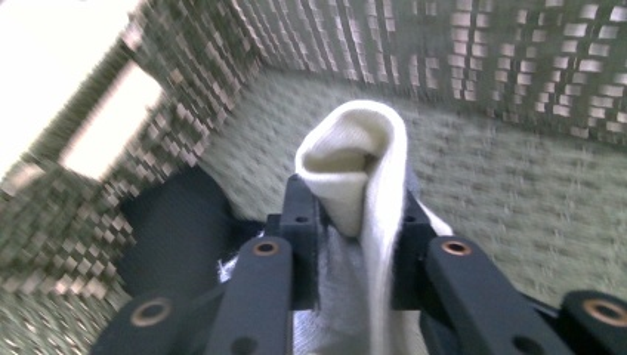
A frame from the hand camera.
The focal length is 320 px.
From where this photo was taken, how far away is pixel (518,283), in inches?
The camera is 6.7in from pixel (518,283).
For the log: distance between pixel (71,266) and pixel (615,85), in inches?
approx 13.4in
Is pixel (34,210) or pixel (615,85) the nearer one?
Pixel (615,85), it seems.
